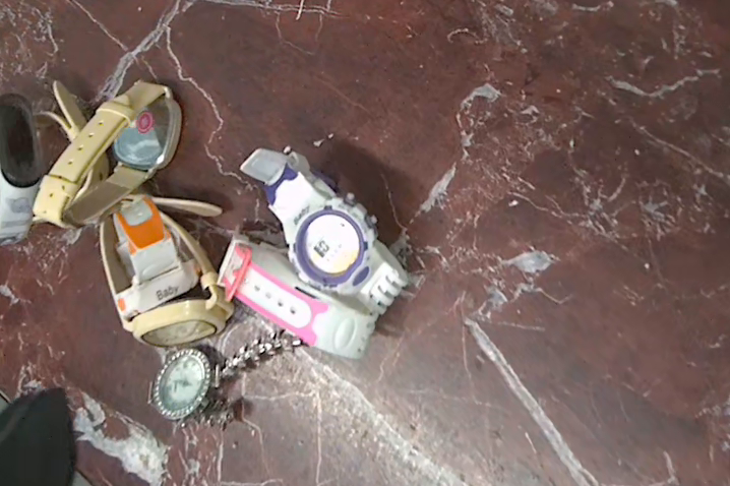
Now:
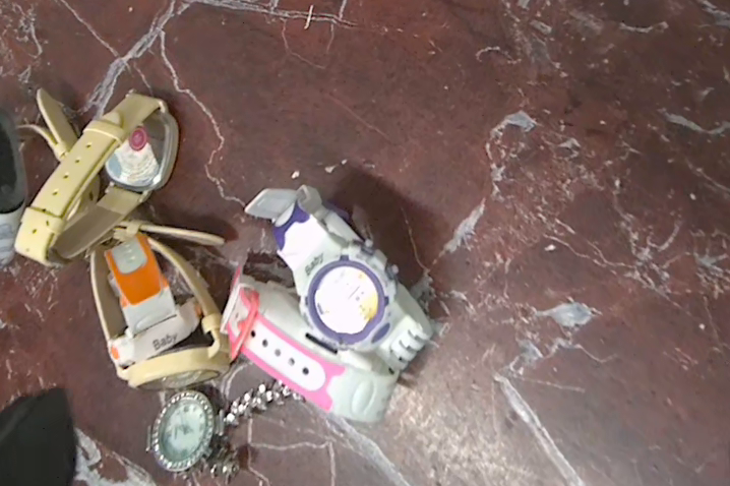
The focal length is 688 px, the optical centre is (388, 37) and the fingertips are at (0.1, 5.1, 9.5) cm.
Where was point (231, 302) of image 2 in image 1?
[228, 258]
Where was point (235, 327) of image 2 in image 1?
[230, 277]
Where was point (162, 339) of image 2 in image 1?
[164, 290]
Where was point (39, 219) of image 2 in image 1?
[55, 184]
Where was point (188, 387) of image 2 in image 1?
[187, 345]
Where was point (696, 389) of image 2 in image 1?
[643, 322]
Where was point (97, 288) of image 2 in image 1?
[105, 252]
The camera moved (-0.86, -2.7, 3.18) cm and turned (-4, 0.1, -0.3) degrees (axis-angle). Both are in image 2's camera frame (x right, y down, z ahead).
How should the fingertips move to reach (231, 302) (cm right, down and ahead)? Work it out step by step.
Match in image 1: (228, 258)
Lens distortion: small
With the camera's turn undone = (228, 258) rotated by (4, -0.1, 0.3) degrees = (229, 205)
Parallax in y = 205 - 302 = -97 px
Pixels from centre = 205 - 37 = 168 px
Depth = (focal length * move down - pixels from centre * move ahead) / parallax = (688 * (-2.7) - 168 * 3.18) / (-97) = (-1857.6 - 534.24) / (-97) = -2391.84 / (-97) = 24.7 cm
Right of the camera ~ -5.6 cm
Down from the camera ~ 8.9 cm
Offset = (right, down, depth) - fingertips = (-5.6, 8.9, 24.7) - (0.1, 5.1, 9.5) = (-5.7, 3.8, 15.2) cm
Between the fingers? no
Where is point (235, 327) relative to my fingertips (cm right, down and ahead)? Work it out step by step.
Match in image 1: (230, 277)
Lens distortion: small
With the camera's turn undone = (230, 277) rotated by (4, -0.1, 0.3) degrees = (231, 224)
Parallax in y = 224 - 327 = -103 px
Pixels from centre = 224 - 37 = 187 px
Depth = (focal length * move down - pixels from centre * move ahead) / parallax = (688 * (-2.7) - 187 * 3.18) / (-103) = (-1857.6 - 594.66) / (-103) = -2452.26 / (-103) = 23.8 cm
Right of the camera ~ -5.3 cm
Down from the camera ~ 9.4 cm
Offset = (right, down, depth) - fingertips = (-5.3, 9.4, 23.8) - (0.1, 5.1, 9.5) = (-5.4, 4.3, 14.3) cm
Between the fingers? no
